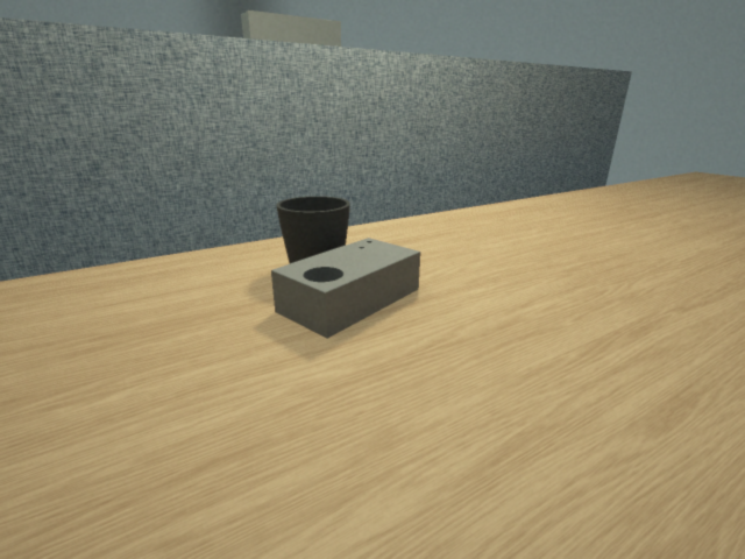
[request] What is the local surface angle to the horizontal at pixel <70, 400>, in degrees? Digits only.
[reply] 0
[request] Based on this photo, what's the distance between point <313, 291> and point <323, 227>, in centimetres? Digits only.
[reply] 11.2
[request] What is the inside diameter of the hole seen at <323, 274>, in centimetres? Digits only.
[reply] 3.6
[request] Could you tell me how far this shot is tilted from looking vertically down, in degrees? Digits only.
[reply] 67
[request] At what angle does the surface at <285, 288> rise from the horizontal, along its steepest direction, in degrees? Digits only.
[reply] 90
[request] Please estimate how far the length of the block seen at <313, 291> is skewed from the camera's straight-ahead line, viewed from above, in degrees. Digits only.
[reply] 41
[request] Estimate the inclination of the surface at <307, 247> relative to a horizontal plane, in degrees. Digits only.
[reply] 82
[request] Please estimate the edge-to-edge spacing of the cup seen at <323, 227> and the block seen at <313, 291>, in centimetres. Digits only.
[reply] 1.5
